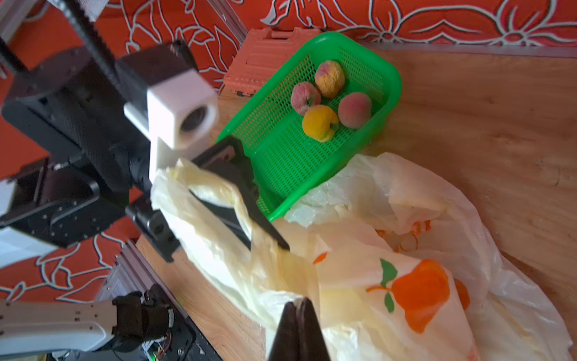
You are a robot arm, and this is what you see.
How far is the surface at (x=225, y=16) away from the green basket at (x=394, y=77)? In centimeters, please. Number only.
64.2

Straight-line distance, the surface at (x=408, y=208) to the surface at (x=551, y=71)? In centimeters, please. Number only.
32.4

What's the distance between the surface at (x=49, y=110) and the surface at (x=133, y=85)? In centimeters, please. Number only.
10.5

